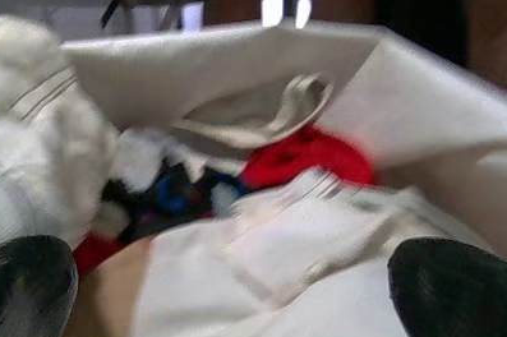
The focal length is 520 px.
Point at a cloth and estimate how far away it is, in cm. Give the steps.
Location: (276, 164)
Edge pixels: (249, 157), (361, 155)
Size in the image = sqrt((361 - 249)**2 + (157 - 155)**2) = 112 px
Real size ~ 8.3 cm
Distance from the camera = focal length * real size / size in the image = 520 * 8.3 / 112 = 38.5 cm
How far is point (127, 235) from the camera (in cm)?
33.5
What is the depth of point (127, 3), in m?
1.112
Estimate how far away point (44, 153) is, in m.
0.186
